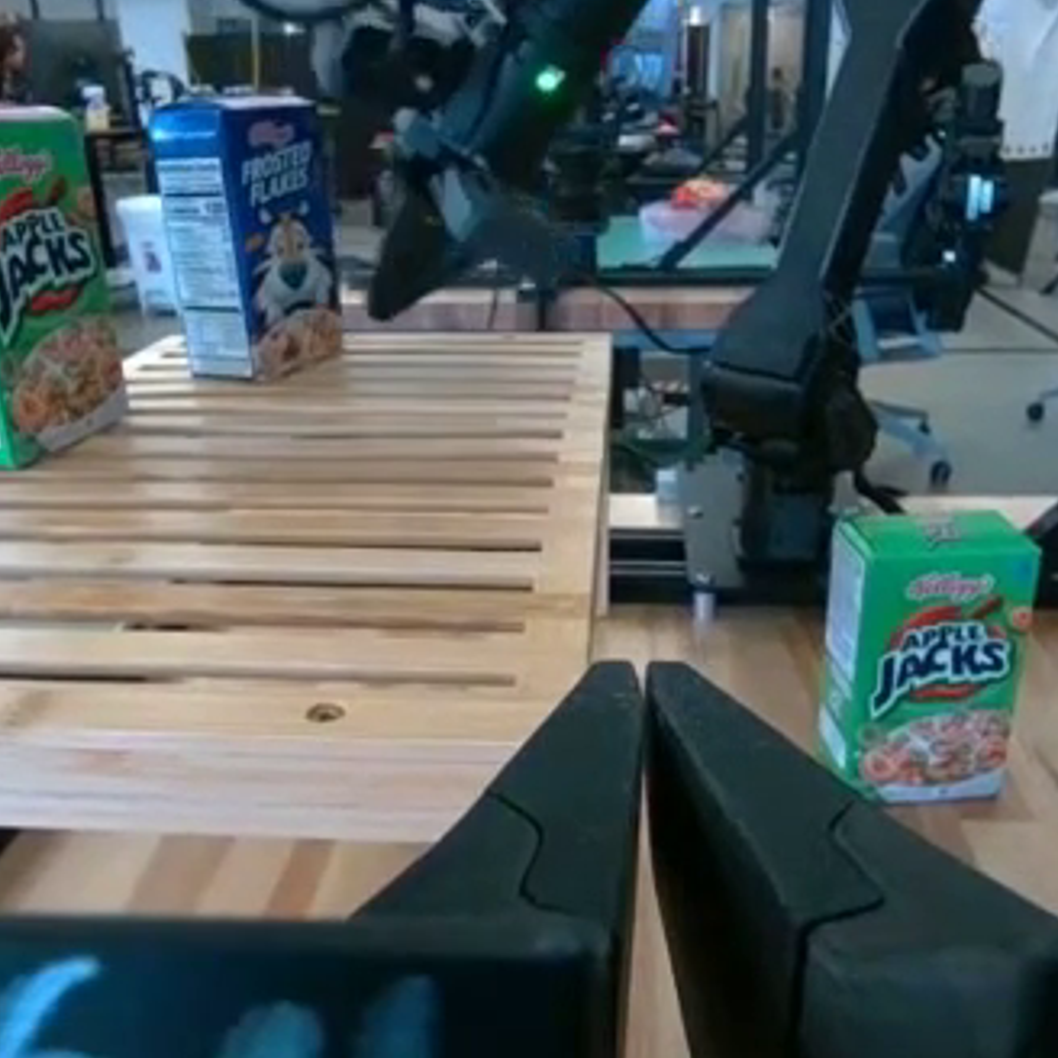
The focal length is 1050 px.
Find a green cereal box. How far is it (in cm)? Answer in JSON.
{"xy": [930, 575], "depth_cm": 42.1}
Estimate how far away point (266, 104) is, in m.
0.462
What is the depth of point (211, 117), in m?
0.438
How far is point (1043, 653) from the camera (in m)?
0.581
